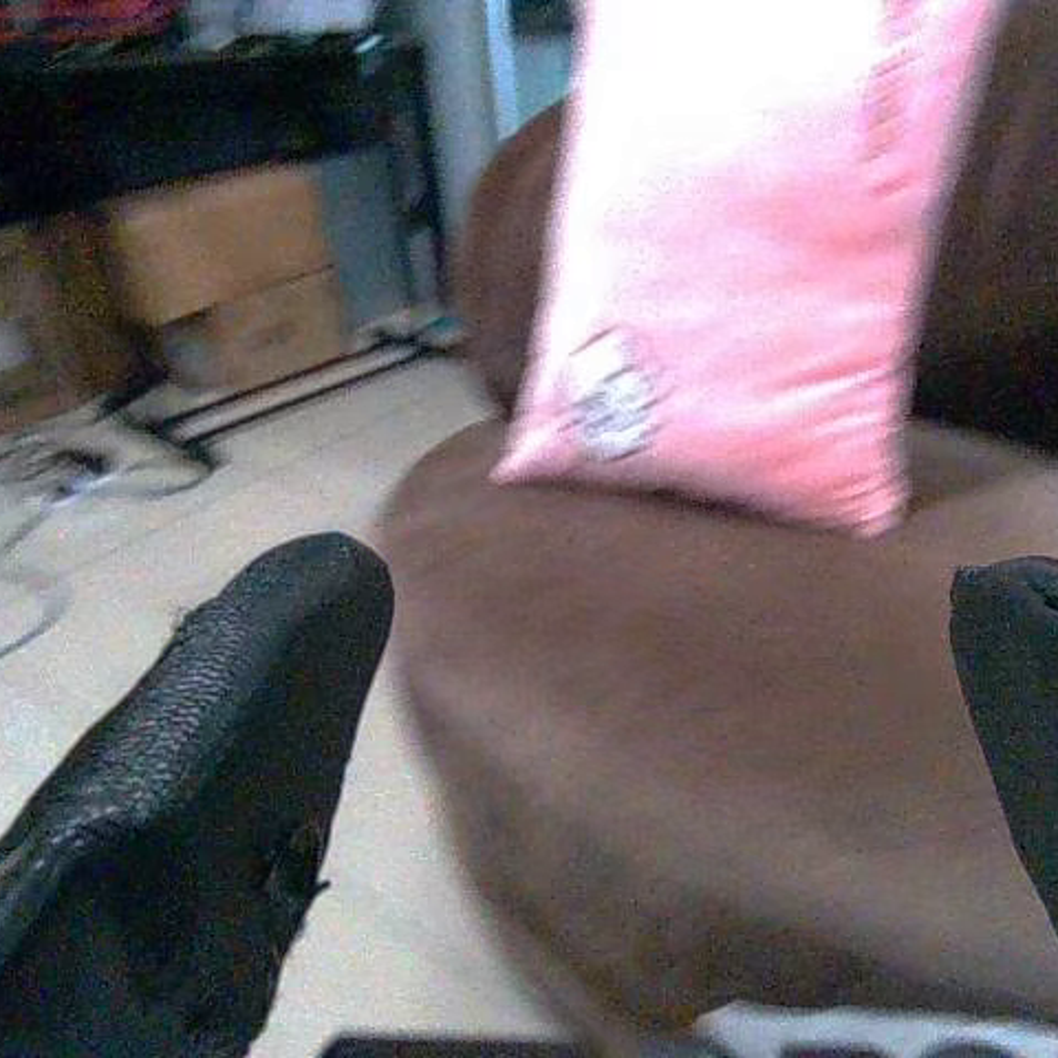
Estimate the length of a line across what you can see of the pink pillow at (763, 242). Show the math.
Real size ≈ 25.3 cm
Edges: (554, 204), (927, 273)
Apparent size = √((927 − 554)² + (273 − 204)²) = 379 px
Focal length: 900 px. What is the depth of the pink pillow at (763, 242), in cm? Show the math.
Distance from the camera = focal length × real size ÷ apparent size = 900 × 25.3 ÷ 379 = 60.1 cm
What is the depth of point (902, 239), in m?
0.55
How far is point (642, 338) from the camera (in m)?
0.58
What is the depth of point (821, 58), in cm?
53.2
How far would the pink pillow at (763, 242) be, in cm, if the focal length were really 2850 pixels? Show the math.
Distance from the camera = focal length × real size ÷ apparent size = 2850 × 25.3 ÷ 379 = 190.3 cm
